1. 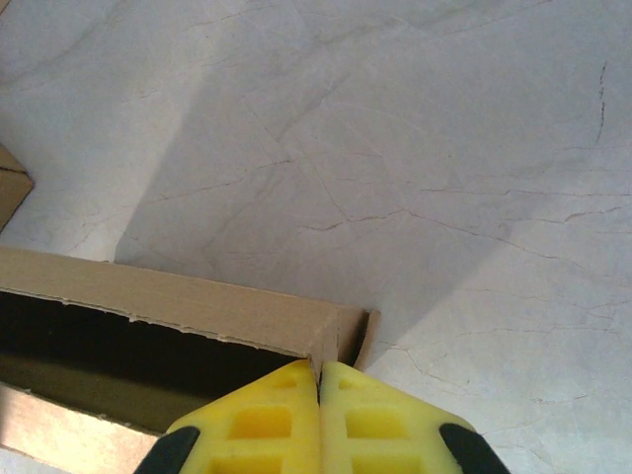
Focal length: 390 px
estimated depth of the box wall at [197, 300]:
0.11 meters
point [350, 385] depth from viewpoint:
0.08 meters
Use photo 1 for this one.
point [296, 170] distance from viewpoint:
0.26 meters
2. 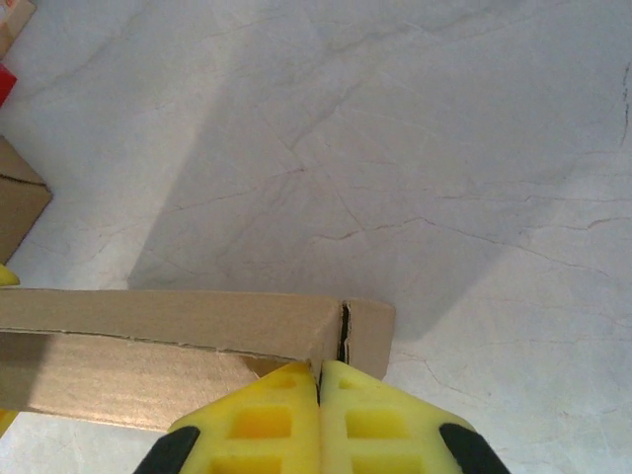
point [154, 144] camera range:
0.29 meters
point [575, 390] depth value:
0.21 meters
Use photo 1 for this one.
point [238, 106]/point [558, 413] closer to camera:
Point [558, 413]
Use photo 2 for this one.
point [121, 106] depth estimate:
0.30 meters
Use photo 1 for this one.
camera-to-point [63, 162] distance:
0.31 meters
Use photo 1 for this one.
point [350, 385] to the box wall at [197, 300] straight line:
0.05 meters
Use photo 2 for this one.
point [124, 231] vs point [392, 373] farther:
Point [124, 231]
